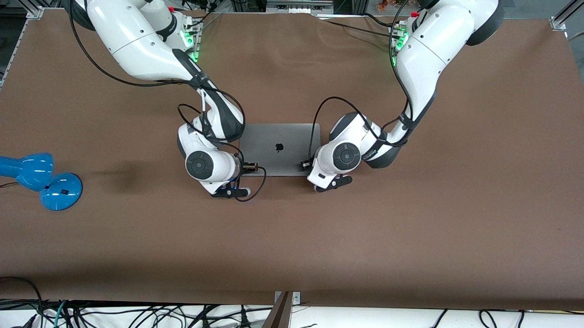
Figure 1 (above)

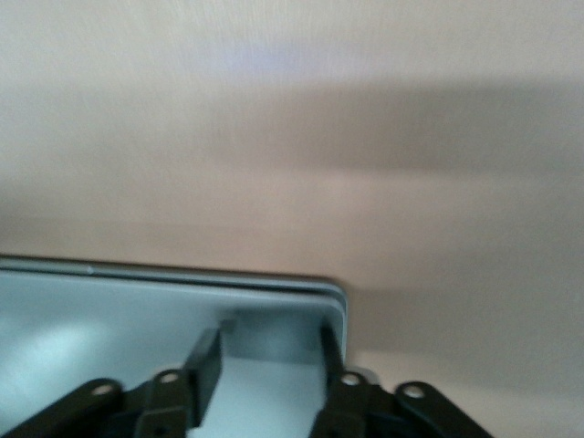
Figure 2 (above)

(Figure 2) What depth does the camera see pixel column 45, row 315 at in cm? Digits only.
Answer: 19.1
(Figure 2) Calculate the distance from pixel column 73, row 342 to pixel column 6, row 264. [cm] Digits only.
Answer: 5.5
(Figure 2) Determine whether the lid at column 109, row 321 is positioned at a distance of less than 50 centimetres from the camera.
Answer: yes
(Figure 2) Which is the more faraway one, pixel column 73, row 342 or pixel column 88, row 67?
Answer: pixel column 73, row 342
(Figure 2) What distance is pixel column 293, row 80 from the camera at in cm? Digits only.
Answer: 13.5
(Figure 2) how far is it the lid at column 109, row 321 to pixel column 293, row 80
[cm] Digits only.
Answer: 15.4
